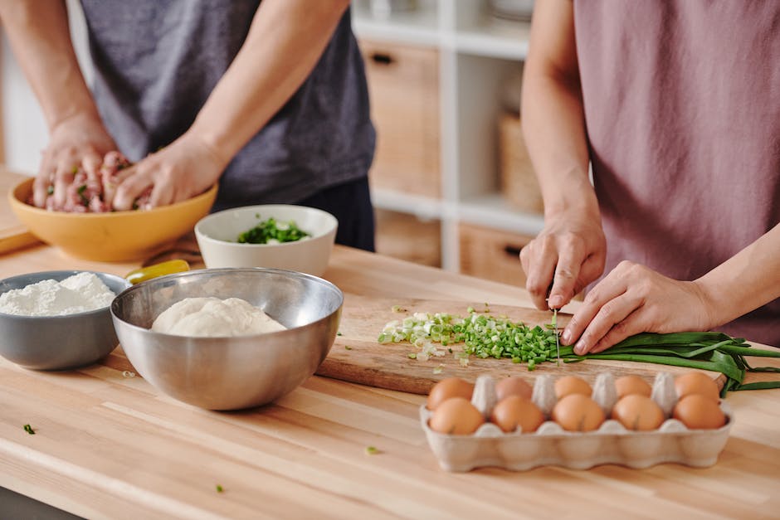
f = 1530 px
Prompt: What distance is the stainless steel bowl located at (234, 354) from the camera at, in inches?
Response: 52.5 inches

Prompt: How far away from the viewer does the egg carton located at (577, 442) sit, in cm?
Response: 127.5 centimeters

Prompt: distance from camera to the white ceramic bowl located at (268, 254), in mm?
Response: 1646 millimeters

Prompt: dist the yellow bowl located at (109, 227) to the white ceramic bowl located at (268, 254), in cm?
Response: 20.0 centimeters

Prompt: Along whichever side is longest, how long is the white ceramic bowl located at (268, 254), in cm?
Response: 15.2 centimeters

